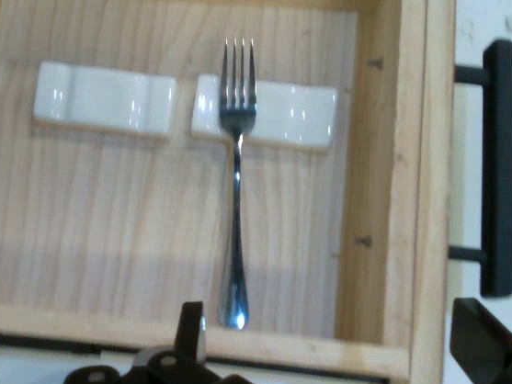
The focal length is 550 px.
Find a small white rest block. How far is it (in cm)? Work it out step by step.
Location: (98, 98)
Opposite edges: (36, 90), (173, 108)
Size in the image = √((173 - 36)² + (108 - 90)²) = 138 px
Actual size ≈ 10.3 cm
Depth = focal length × actual size / size in the image = 550 × 10.3 / 138 = 41.1 cm
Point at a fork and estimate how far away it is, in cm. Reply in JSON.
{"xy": [237, 115], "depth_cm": 39.8}
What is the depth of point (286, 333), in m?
0.390
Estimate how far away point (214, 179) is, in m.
0.414
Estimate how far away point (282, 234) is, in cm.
40.3
